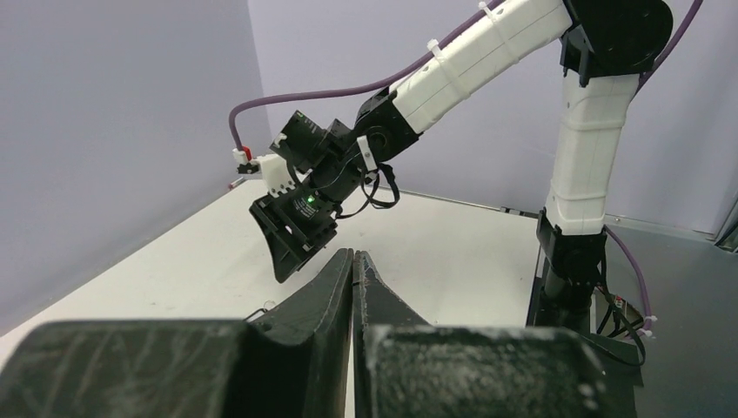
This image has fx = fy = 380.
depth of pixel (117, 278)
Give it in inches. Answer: Approximately 26.1 inches.
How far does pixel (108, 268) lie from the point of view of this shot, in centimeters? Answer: Its depth is about 71.3 centimeters.
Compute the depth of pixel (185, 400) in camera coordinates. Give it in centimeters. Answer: The depth is 2.9 centimeters.
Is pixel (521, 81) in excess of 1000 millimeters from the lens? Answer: no
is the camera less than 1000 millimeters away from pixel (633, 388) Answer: yes
